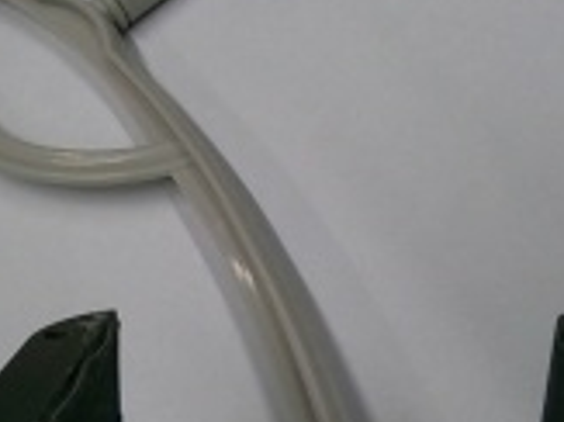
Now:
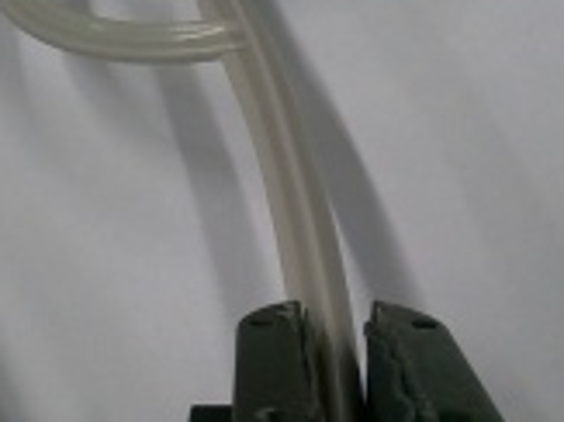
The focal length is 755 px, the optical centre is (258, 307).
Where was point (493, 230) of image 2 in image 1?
[378, 227]
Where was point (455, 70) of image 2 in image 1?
[321, 86]
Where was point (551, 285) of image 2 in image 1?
[439, 268]
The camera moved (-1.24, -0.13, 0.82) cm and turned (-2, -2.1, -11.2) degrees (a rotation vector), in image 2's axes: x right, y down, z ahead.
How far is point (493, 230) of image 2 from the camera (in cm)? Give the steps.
Same point in image 1: (378, 227)
Lens distortion: small
Without the rotation = (378, 227) rotated by (2, 2.1, 11.2) degrees = (423, 228)
Parallax in x = 423 - 493 = -70 px
Pixels from centre = 423 - 258 = 165 px
Depth = (focal length · move right - pixels from centre · move ahead) / parallax = (755 · (-1.24) - 165 · 0.82) / (-70) = (-936.2 - 135.3) / (-70) = -1071.5 / (-70) = 15.3 cm
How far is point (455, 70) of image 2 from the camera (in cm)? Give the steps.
Same point in image 1: (321, 86)
Lens distortion: small
Without the rotation = (321, 86) rotated by (2, 2.1, 11.2) degrees = (395, 76)
Parallax in x = 395 - 455 = -60 px
Pixels from centre = 395 - 258 = 137 px
Depth = (focal length · move right - pixels from centre · move ahead) / parallax = (755 · (-1.24) - 137 · 0.82) / (-60) = (-936.2 - 112.34) / (-60) = -1048.54 / (-60) = 17.5 cm
